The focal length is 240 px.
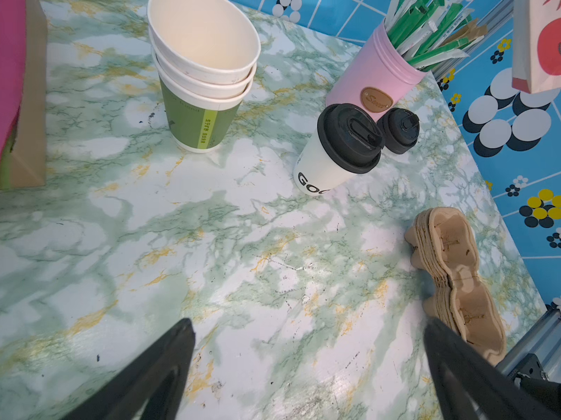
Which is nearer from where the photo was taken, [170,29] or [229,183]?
[170,29]

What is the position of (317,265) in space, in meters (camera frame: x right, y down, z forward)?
(0.053, 0.071, 0.329)

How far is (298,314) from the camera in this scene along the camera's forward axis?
0.298 meters

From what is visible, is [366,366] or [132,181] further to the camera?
[366,366]

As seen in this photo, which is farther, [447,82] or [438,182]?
[447,82]

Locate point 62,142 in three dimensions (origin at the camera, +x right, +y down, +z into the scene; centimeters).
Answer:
(-22.2, -6.6, 26.3)

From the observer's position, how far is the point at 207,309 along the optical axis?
0.867 feet

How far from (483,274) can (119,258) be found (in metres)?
0.644

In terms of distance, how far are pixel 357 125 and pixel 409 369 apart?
1.077 ft

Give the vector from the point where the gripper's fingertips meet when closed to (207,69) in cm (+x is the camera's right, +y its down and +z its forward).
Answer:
(-6.7, -15.0, 9.1)

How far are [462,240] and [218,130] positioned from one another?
41.9cm

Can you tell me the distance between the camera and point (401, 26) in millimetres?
285

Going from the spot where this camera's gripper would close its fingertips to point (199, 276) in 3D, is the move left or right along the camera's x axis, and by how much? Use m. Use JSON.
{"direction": "left", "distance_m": 0.097}

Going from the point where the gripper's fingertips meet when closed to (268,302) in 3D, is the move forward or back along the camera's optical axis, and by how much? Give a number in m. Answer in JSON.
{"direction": "forward", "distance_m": 0.192}

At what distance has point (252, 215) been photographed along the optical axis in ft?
1.038

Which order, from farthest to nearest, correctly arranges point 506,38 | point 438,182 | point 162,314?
1. point 506,38
2. point 438,182
3. point 162,314

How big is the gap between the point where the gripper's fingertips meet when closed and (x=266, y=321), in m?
0.200

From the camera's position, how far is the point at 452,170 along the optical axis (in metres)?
0.563

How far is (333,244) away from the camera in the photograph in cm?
35.0

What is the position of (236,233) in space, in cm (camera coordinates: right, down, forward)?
(-5.3, 2.6, 30.1)

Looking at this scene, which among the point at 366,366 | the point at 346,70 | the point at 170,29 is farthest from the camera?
the point at 346,70

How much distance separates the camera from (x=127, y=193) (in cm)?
27.1

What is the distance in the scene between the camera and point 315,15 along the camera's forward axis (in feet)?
1.722

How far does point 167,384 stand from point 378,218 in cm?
38.1

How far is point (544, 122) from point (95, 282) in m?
0.938

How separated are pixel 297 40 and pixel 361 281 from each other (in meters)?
0.461

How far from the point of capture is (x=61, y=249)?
0.778 ft
